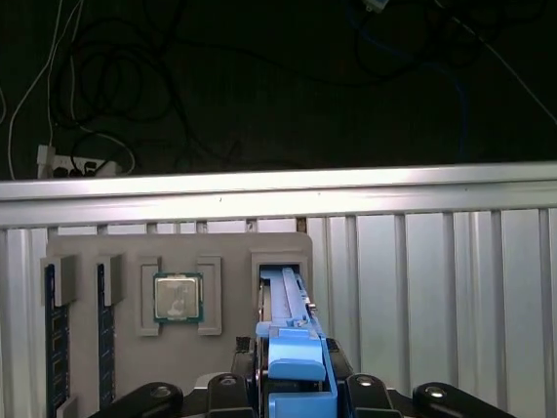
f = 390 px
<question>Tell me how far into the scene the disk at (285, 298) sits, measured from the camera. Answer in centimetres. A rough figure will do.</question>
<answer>roughly 20 centimetres</answer>
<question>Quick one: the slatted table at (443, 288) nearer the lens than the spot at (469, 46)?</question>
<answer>yes</answer>
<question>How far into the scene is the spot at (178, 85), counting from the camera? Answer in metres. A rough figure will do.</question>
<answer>roughly 1.12 metres</answer>
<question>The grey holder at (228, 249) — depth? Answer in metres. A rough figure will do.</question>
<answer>roughly 0.30 metres</answer>
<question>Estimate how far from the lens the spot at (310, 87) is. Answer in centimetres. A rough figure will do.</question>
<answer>roughly 114 centimetres</answer>
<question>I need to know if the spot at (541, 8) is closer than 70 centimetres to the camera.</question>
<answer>no</answer>
